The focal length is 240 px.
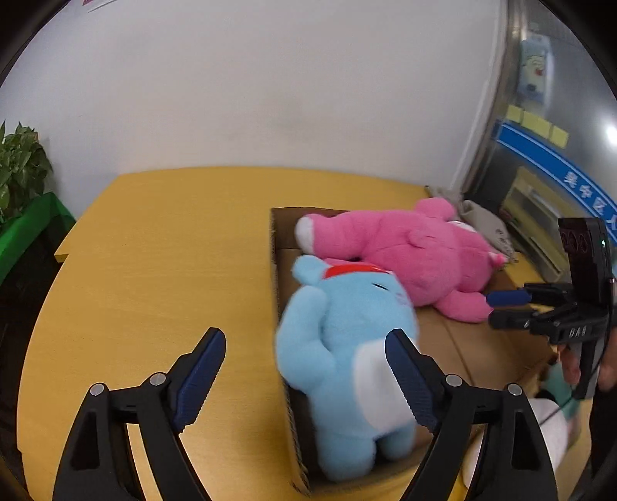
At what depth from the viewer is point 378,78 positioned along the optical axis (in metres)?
0.548

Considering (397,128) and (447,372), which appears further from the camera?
(397,128)

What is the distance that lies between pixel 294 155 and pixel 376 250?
0.515 metres

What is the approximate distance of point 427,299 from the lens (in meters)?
0.299

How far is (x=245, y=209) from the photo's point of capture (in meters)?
0.468

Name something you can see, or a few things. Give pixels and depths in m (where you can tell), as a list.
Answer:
- light blue plush cat (346, 366): 0.160 m
- shallow cardboard box (275, 246)
- large pink plush (419, 251): 0.280 m
- yellow table (154, 270): 0.308 m

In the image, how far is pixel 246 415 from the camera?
192mm

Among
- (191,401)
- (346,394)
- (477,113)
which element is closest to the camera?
(191,401)

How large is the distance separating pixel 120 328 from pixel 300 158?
669mm

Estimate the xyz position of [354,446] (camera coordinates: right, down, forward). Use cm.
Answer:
(3.7, 14.1, 13.9)

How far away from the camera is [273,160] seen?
0.685 metres

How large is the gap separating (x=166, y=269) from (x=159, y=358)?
14.6 cm

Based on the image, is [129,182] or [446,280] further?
[129,182]

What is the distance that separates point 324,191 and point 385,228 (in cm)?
33.4

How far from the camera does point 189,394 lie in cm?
6.9

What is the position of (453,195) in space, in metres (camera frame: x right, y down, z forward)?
(0.563, -0.255, 0.753)

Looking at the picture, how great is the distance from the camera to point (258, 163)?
0.679 metres

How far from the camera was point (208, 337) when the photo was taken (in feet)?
0.325
